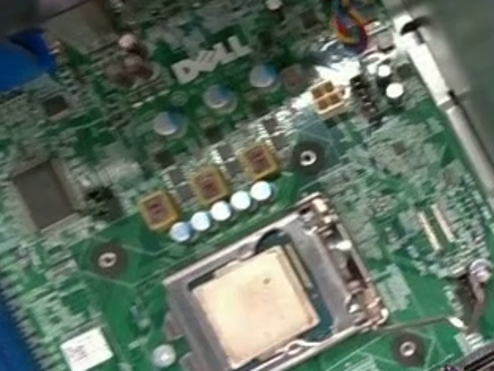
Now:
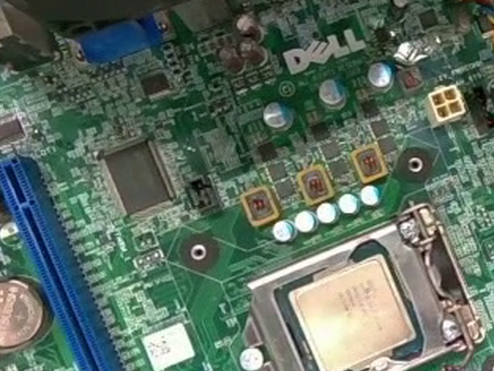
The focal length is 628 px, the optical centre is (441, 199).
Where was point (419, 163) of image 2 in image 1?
[311, 156]
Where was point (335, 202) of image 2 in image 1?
[228, 200]
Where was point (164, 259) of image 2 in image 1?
[77, 269]
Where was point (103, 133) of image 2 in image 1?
[10, 156]
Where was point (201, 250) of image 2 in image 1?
[109, 257]
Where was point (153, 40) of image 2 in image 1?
[48, 65]
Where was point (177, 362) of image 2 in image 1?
[95, 364]
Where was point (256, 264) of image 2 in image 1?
[164, 266]
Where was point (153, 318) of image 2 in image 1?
[70, 324]
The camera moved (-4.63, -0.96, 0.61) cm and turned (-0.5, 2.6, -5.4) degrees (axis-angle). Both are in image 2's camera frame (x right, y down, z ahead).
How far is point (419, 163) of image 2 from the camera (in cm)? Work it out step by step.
Match in image 1: (311, 156)
Lens distortion: small
Corrected for the turn = (311, 156) rotated by (0.5, -2.6, 5.4) degrees = (286, 136)
Shift in x = 286 - 419 = -133 px
Pixels from centre = 286 - 441 = -155 px
Depth = (focal length * move right - pixels from centre * move ahead) / shift = (628 * (-4.63) - (-155) * 0.61) / (-133) = (-2907.64 - (-94.55)) / (-133) = -2813.09 / (-133) = 21.2 cm
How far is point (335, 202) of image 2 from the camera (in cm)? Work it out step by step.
Match in image 1: (228, 200)
Lens distortion: small
Corrected for the turn = (228, 200) rotated by (0.5, -2.6, 5.4) degrees = (197, 173)
Shift in x = 197 - 335 = -138 px
Pixels from centre = 197 - 441 = -244 px
Depth = (focal length * move right - pixels from centre * move ahead) / shift = (628 * (-4.63) - (-244) * 0.61) / (-138) = (-2907.64 - (-148.84)) / (-138) = -2758.8 / (-138) = 20.0 cm
